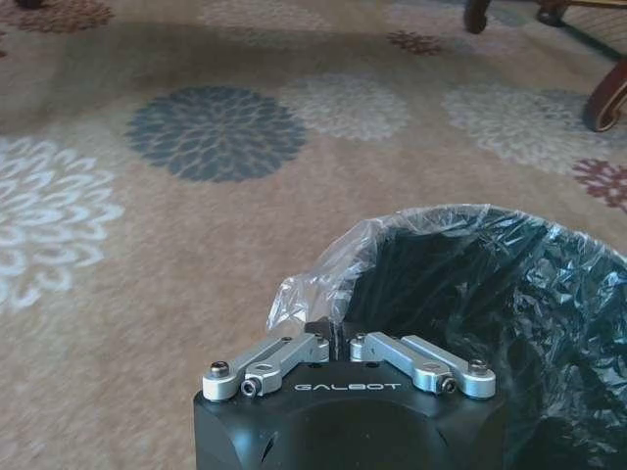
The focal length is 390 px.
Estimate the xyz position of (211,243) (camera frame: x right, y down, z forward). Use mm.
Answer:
(-168, 5, 624)

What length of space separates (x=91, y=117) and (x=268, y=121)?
1.224 feet

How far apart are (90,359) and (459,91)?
3.704 ft

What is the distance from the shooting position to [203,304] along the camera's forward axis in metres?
0.547

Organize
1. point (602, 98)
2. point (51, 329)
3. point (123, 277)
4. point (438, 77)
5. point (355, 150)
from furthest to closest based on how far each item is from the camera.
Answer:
1. point (438, 77)
2. point (602, 98)
3. point (355, 150)
4. point (123, 277)
5. point (51, 329)

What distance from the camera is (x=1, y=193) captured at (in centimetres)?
63.2

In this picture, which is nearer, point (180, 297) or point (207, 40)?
point (180, 297)

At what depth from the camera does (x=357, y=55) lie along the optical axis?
120.9cm

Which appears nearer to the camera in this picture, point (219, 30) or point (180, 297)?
point (180, 297)

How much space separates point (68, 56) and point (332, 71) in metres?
0.686

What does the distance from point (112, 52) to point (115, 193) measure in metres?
0.569

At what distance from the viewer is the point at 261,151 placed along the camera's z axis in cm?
80.7

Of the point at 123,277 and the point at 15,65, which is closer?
the point at 123,277

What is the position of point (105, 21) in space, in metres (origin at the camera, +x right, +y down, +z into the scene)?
(-0.622, -0.650, 1.134)

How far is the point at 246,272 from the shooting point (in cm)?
59.4

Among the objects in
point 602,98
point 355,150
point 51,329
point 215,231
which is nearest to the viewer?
point 51,329

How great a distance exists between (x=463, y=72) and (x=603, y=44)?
0.861 meters

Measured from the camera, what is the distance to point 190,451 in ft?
1.385

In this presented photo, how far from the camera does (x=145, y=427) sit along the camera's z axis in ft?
1.417

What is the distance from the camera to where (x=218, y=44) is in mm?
1128

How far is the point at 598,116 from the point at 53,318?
4.317ft

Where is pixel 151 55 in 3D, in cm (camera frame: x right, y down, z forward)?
(-44.0, -49.6, 102.8)

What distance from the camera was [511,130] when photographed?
1.019 m
